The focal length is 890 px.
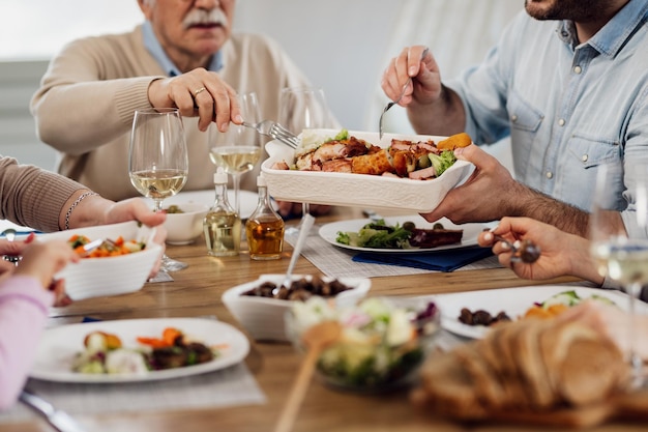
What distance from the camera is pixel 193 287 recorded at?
1819mm

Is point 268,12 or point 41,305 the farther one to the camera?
point 268,12

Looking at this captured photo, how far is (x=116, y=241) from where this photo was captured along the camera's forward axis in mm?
1687

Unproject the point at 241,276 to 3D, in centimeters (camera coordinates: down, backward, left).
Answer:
(13, -190, 18)

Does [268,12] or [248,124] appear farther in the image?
[268,12]

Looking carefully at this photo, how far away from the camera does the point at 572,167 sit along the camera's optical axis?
2494 mm

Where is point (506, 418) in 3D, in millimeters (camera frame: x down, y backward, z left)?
(253, -1117, -229)

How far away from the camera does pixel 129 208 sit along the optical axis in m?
1.78

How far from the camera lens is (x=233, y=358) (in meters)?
1.27

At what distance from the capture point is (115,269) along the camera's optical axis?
1510 millimetres

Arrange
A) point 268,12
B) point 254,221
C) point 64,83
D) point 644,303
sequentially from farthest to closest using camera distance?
point 268,12 > point 64,83 > point 254,221 > point 644,303

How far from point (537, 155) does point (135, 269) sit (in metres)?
1.51

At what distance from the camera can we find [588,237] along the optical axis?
6.64ft

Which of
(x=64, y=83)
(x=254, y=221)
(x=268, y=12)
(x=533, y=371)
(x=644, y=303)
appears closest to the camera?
(x=533, y=371)

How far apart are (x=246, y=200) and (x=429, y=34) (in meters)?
2.31

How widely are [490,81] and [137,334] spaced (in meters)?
1.82

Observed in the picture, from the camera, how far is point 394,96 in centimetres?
244

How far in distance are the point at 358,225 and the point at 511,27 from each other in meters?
1.01

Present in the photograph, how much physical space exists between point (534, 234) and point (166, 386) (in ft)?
2.69

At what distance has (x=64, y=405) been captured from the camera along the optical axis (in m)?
1.20

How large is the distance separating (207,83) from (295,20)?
10.1 feet

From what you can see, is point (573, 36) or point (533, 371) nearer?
point (533, 371)

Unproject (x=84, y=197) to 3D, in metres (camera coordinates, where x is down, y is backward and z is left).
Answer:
(-0.04, -2.07, 0.56)
